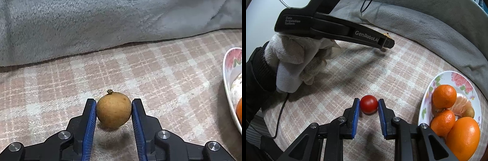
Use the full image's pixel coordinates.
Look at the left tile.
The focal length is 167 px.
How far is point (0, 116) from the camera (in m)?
0.113
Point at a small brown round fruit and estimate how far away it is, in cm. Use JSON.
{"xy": [113, 110], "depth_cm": 10.6}
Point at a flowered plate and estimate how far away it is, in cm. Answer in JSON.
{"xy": [232, 57], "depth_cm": 18.9}
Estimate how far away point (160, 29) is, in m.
0.196
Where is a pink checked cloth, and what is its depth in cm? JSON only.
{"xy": [36, 98], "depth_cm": 13.3}
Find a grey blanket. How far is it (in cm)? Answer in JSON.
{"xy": [77, 11], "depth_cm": 13.5}
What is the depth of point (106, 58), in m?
0.177
